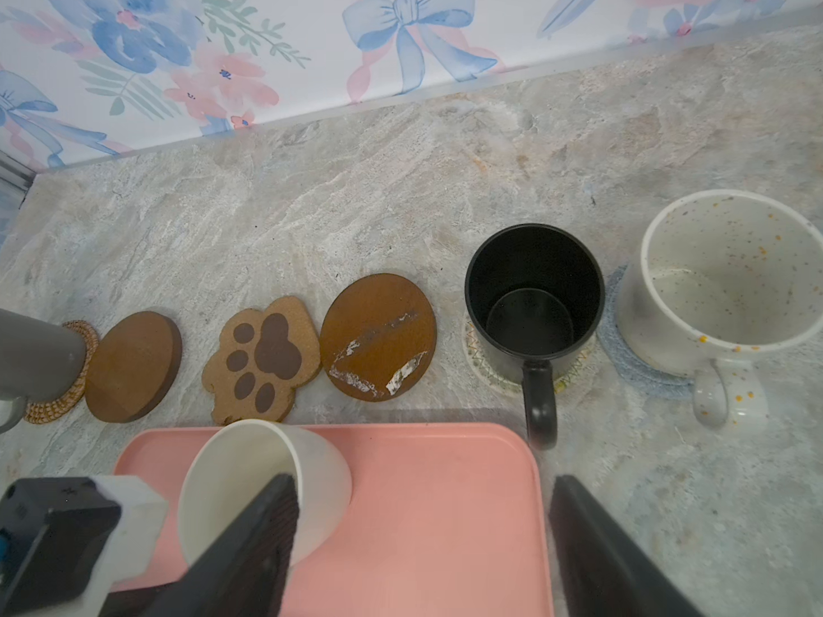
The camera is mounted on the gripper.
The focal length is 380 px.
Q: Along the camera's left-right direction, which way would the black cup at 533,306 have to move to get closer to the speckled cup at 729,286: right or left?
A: Right.
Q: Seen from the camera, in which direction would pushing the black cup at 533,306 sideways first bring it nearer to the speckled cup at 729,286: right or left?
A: Right.
